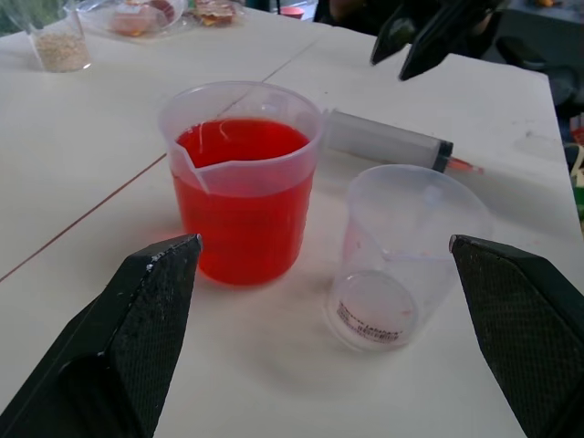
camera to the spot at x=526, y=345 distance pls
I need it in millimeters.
68
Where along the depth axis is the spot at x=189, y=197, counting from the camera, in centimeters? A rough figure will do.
20
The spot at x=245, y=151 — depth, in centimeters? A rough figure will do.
25
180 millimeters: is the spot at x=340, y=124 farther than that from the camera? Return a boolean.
True
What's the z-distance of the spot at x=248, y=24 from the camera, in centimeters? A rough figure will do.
65
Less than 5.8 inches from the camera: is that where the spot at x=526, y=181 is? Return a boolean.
False
